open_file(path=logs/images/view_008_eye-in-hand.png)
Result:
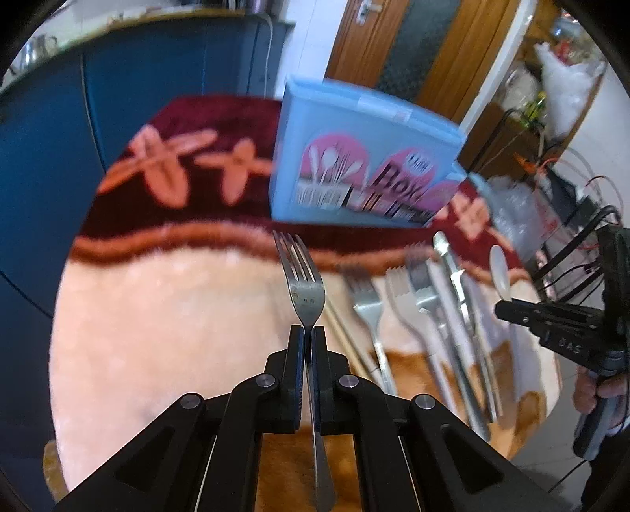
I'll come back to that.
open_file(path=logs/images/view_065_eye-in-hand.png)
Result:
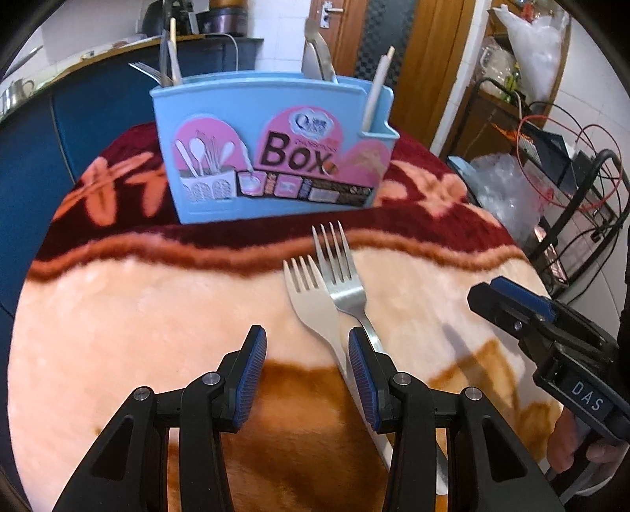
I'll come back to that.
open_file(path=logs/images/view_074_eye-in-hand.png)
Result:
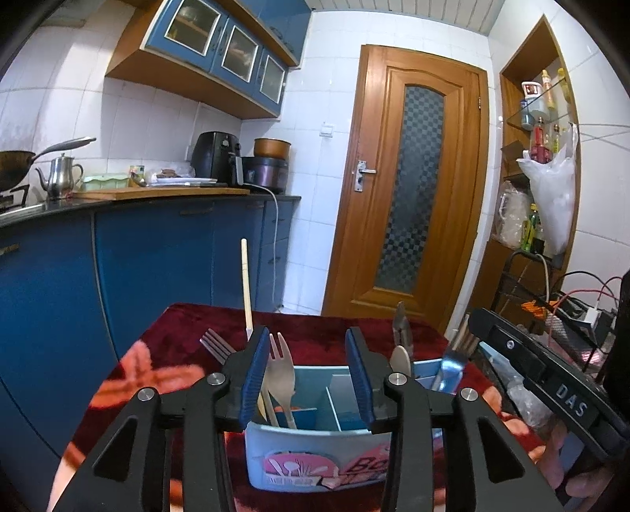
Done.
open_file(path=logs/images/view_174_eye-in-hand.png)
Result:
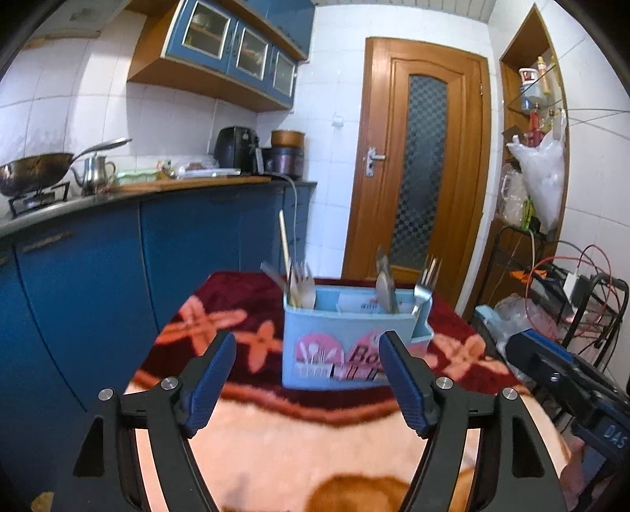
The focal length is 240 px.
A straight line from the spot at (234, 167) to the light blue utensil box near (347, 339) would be 112.9 centimeters long.
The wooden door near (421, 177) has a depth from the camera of 129.3 centimeters.
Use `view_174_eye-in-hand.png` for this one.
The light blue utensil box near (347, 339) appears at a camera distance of 25.1 centimeters.
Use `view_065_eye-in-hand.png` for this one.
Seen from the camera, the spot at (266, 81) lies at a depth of 11.2 centimeters.
